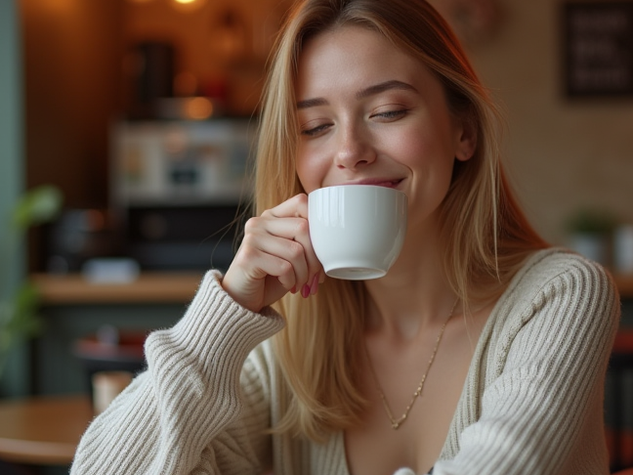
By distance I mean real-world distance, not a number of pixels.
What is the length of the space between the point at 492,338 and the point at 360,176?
0.28 meters

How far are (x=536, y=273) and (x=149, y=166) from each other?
13.5ft

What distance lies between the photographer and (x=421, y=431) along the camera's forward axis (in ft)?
4.87

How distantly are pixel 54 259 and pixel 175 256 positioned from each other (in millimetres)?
1005

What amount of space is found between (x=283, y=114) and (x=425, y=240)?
28 centimetres

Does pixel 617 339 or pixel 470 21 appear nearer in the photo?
pixel 617 339

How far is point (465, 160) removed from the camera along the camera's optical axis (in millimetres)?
1531

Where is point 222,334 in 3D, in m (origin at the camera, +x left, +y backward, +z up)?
(0.11, -1.25, -0.12)

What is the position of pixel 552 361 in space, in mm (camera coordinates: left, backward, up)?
(-270, -1199, -141)

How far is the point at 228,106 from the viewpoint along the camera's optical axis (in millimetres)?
6129

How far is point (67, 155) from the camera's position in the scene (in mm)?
4923

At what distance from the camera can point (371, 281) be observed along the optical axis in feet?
5.08

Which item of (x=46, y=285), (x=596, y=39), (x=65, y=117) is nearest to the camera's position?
(x=46, y=285)

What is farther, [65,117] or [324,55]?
[65,117]

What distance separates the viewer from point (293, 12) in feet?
4.89

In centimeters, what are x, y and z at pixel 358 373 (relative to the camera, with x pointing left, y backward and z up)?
(-6, -154, -20)

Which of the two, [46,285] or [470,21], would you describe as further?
[470,21]

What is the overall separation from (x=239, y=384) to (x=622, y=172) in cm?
511

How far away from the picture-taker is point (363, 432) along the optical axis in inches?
59.1

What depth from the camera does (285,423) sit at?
4.79ft

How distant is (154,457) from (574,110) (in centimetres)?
524

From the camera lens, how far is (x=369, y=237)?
3.67 ft

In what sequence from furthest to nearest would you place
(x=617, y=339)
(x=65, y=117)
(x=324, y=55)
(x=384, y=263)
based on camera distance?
1. (x=65, y=117)
2. (x=617, y=339)
3. (x=324, y=55)
4. (x=384, y=263)
